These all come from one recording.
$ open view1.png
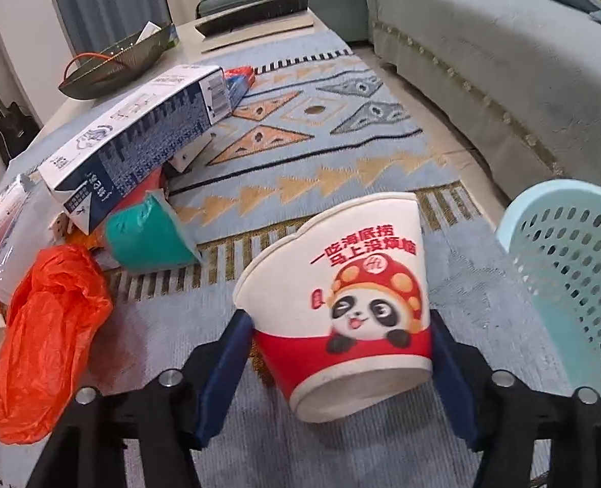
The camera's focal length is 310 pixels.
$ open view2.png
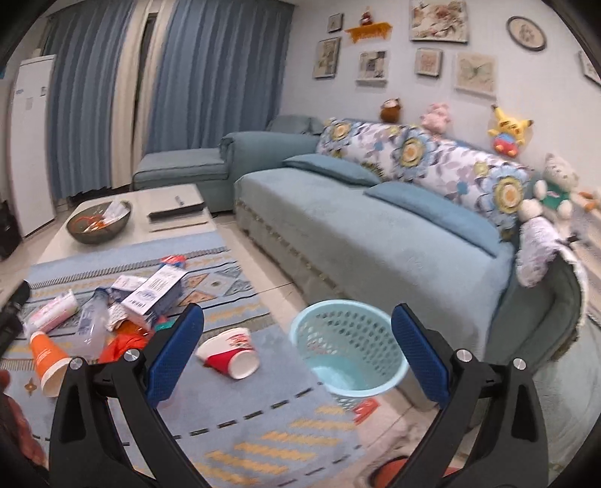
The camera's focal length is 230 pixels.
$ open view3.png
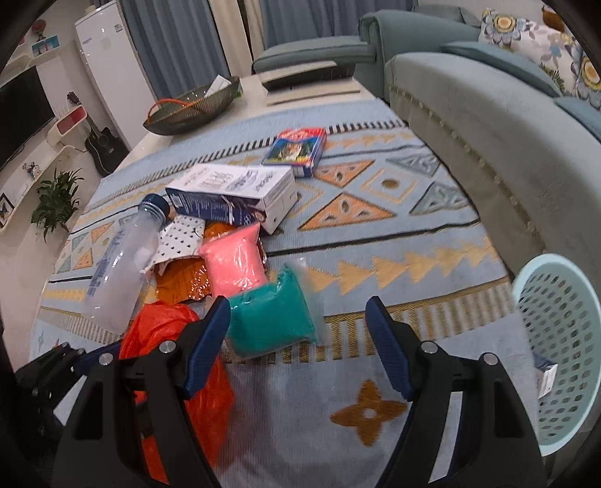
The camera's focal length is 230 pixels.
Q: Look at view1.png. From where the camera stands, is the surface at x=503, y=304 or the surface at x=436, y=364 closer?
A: the surface at x=436, y=364
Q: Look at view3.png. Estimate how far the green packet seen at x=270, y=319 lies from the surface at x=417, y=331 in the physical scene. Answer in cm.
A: 9.3 cm
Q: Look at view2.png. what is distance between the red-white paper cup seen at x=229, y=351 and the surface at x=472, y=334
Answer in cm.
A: 53.3 cm
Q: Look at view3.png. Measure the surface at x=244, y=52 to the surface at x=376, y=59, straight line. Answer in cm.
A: 134.5 cm
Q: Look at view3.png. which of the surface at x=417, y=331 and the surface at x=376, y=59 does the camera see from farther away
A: the surface at x=376, y=59
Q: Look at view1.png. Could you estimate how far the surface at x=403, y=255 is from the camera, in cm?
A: 10.6 cm
